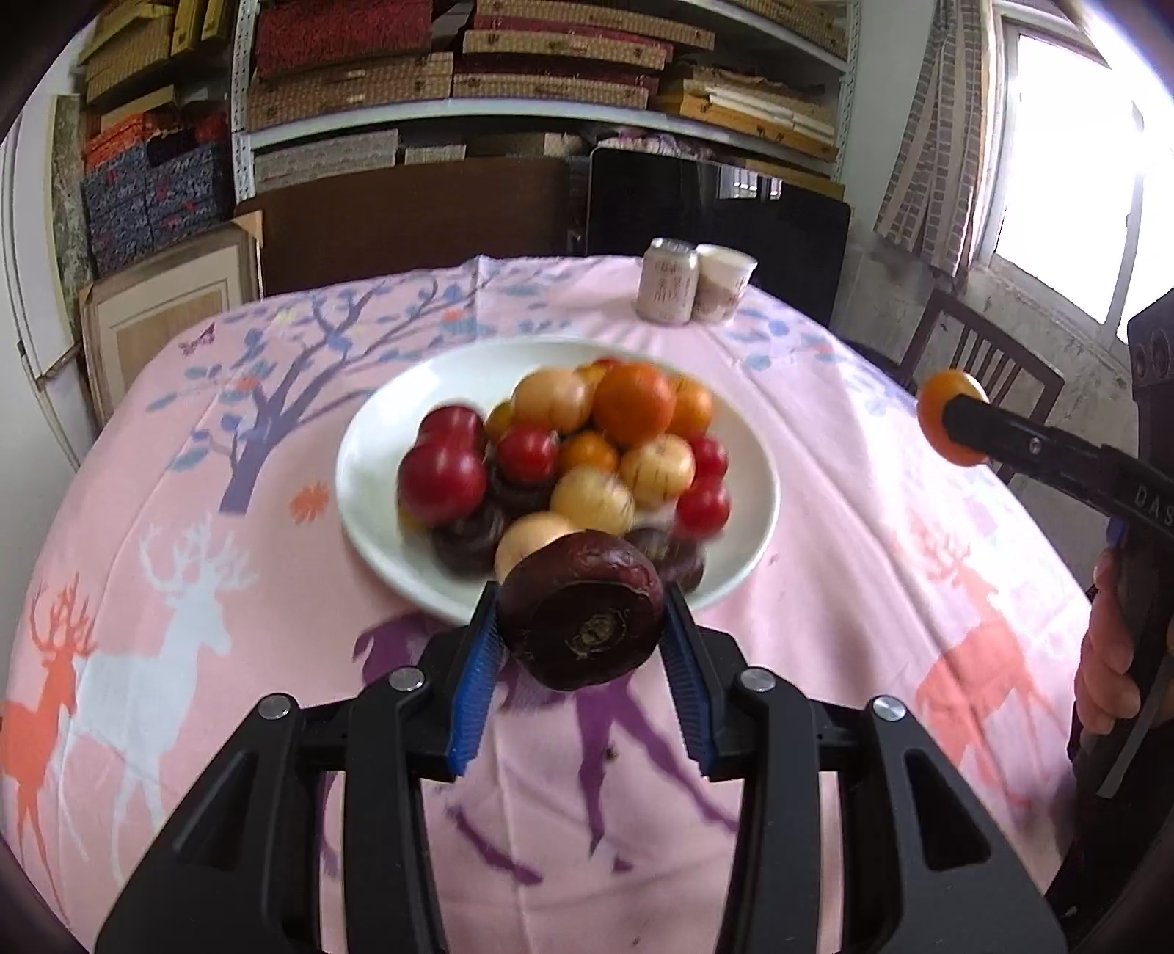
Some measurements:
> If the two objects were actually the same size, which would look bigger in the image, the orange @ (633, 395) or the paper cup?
the orange
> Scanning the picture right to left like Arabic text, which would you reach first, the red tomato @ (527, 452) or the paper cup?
the paper cup
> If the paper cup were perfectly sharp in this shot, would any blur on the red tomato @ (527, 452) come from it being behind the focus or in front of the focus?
in front of the focus
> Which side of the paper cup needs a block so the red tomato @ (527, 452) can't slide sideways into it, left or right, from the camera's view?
left
